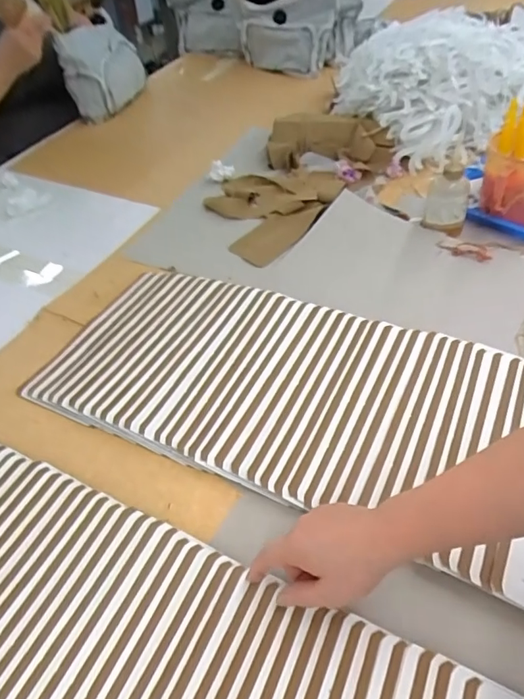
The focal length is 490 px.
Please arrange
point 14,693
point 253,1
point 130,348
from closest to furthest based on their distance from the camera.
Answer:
point 14,693 < point 130,348 < point 253,1

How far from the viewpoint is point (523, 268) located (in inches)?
29.05

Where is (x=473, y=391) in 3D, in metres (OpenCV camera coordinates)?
(0.257, 0.051, 0.594)

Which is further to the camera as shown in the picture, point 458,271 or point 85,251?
point 85,251

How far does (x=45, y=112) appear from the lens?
128.4cm

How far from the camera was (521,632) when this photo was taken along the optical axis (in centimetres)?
42.5

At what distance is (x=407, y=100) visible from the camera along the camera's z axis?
921 mm

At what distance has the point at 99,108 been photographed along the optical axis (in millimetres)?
1138

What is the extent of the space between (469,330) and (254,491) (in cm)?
43.7

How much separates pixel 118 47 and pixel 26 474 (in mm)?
1059

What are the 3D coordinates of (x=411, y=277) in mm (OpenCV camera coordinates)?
(233, -113, 766)

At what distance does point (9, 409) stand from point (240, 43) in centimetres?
119.0

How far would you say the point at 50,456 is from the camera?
0.565 m

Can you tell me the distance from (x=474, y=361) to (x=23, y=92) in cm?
130.0

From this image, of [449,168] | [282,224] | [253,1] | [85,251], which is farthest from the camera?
[253,1]

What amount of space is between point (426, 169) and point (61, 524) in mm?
894

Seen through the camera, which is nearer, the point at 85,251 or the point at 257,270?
the point at 257,270

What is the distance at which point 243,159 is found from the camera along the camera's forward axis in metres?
1.026

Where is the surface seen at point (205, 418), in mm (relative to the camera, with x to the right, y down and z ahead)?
(-69, 85, 598)

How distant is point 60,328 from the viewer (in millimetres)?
718

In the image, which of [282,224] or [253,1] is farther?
[253,1]

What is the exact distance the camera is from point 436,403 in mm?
593

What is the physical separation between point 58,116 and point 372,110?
82.4cm
